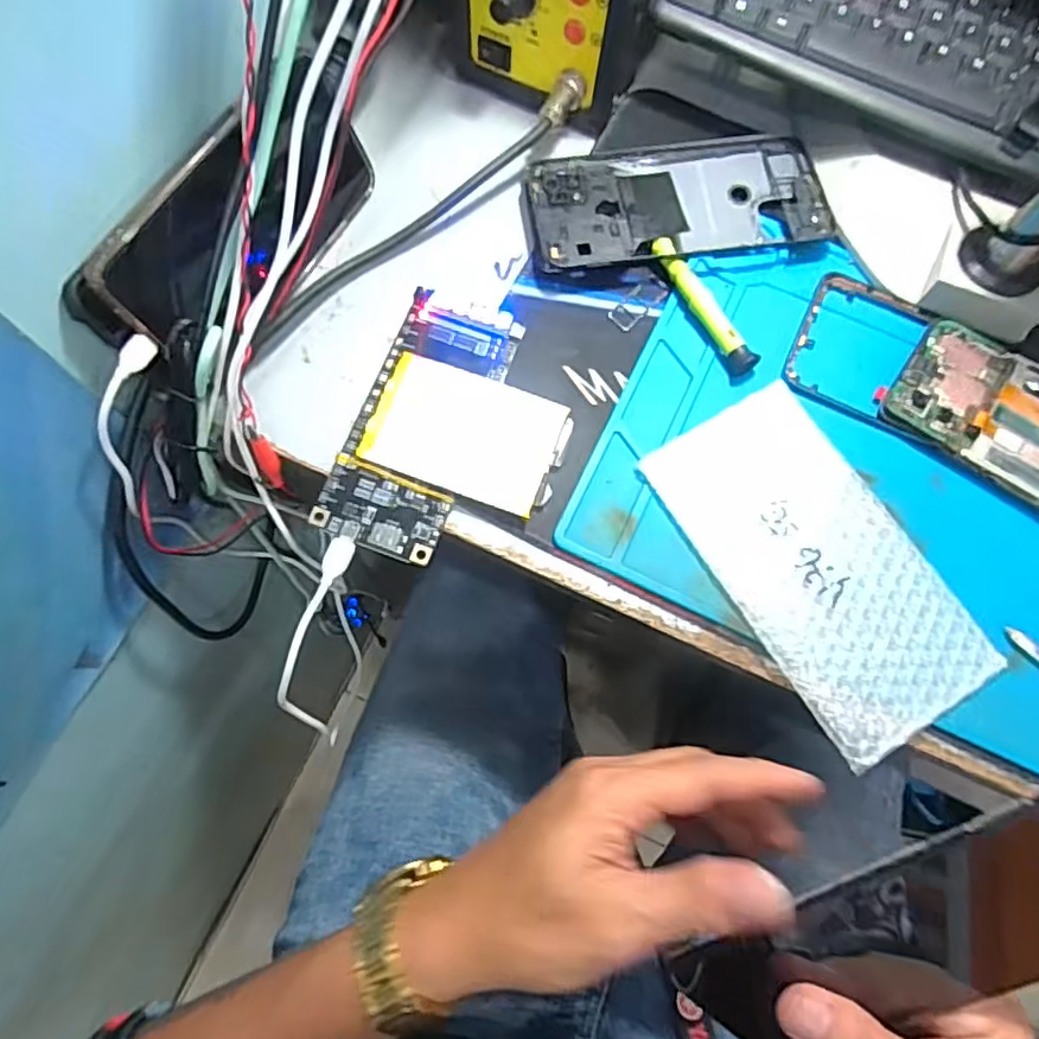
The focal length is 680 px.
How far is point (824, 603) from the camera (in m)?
0.319
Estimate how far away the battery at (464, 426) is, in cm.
33.8
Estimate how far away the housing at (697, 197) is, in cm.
38.1
